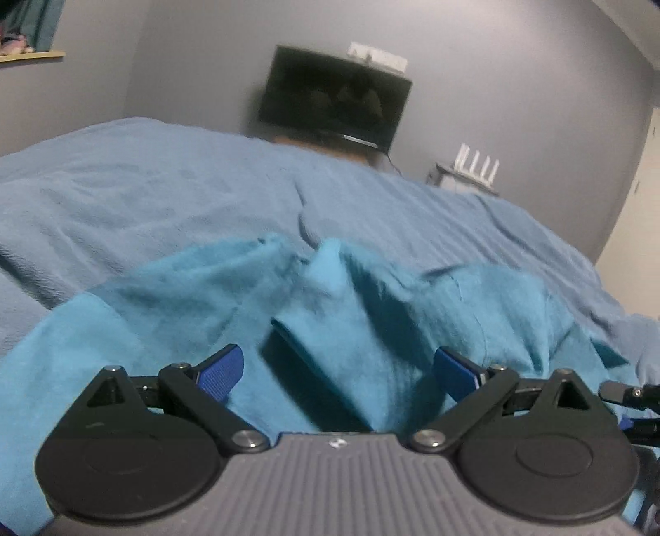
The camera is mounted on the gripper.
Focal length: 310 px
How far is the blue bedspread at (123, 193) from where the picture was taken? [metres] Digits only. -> 0.40
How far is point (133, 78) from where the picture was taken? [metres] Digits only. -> 1.58
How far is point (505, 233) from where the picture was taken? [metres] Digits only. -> 0.82
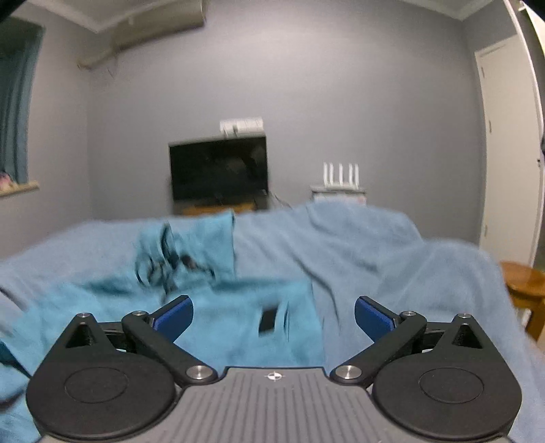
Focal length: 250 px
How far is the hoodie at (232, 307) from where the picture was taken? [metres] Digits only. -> 0.45
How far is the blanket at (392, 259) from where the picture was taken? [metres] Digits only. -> 0.50
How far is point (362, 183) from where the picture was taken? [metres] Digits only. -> 1.97
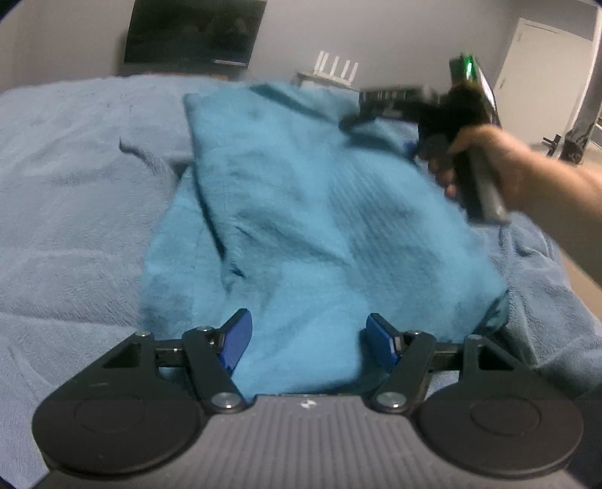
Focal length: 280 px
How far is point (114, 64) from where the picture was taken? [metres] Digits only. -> 1.26
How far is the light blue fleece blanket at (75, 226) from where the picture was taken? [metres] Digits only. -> 0.23
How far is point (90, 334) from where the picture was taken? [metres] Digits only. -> 0.16
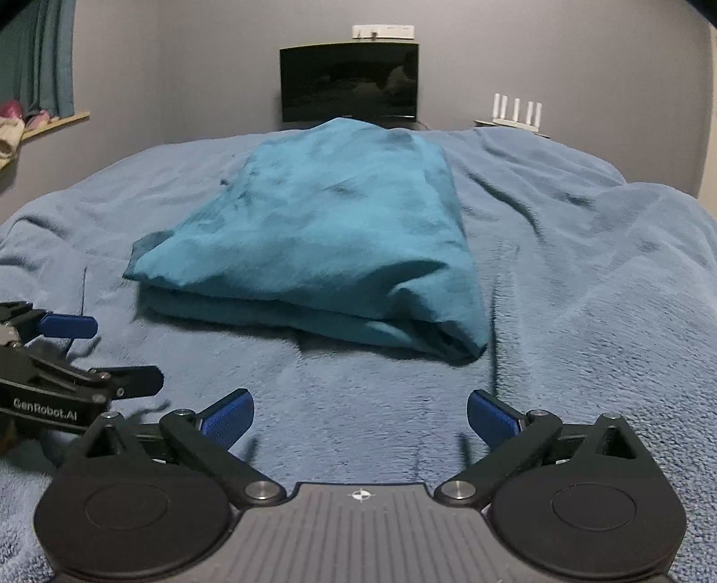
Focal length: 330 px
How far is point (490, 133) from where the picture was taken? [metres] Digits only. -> 0.84
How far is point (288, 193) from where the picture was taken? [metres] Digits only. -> 0.30
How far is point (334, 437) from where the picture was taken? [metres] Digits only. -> 0.16
